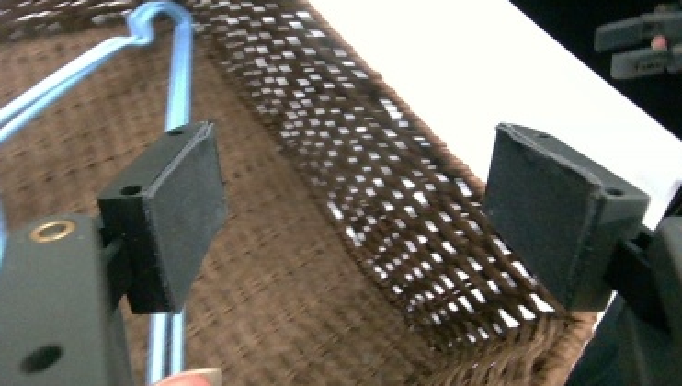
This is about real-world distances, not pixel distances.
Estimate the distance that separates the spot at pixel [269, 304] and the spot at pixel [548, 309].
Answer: 151mm
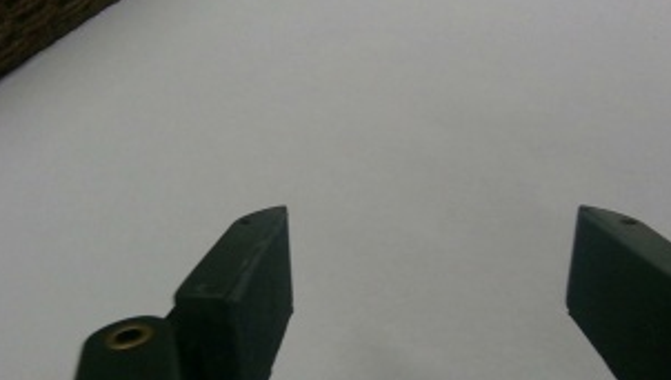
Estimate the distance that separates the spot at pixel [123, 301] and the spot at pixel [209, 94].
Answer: 124mm
